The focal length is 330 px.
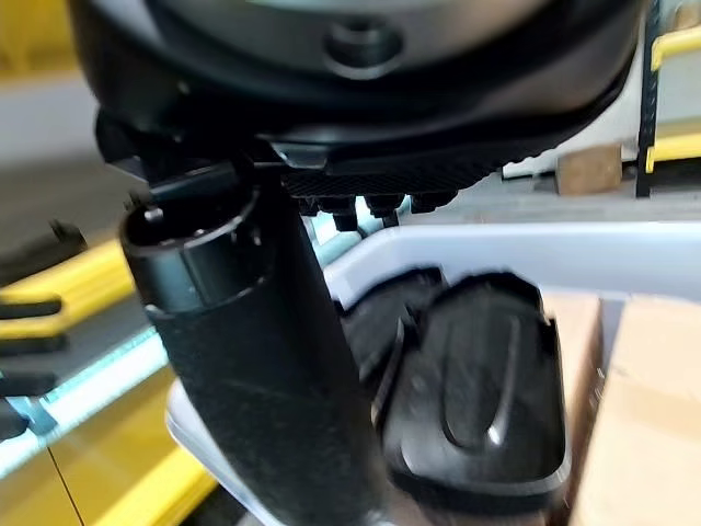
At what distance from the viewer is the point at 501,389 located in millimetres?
250

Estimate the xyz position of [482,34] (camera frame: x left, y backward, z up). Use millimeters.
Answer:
(-16, -41, 30)

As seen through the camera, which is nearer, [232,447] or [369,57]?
[369,57]

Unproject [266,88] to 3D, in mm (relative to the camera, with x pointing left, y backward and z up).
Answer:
(12, -46, 26)

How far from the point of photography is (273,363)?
0.063m

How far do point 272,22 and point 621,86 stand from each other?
0.057 meters

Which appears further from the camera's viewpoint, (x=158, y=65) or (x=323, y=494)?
(x=323, y=494)

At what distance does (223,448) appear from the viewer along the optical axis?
7.0 centimetres

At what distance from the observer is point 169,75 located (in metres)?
0.045

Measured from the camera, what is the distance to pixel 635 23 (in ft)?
0.152

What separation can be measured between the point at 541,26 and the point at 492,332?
297 millimetres

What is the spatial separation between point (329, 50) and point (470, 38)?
0.058 feet

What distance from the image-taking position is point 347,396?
76 mm

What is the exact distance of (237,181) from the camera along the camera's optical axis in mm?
56

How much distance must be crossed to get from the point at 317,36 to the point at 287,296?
1.59 inches

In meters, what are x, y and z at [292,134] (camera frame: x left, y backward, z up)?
(0.009, -0.053, 0.023)

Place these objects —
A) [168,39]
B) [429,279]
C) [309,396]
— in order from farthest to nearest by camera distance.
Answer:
1. [429,279]
2. [309,396]
3. [168,39]

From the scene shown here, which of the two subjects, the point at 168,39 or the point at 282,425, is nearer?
the point at 168,39

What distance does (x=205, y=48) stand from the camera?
42mm

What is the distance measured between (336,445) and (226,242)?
0.051m

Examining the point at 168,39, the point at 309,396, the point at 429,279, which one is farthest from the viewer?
the point at 429,279

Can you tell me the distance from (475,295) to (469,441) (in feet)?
0.576

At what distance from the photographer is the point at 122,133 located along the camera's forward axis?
0.053 meters
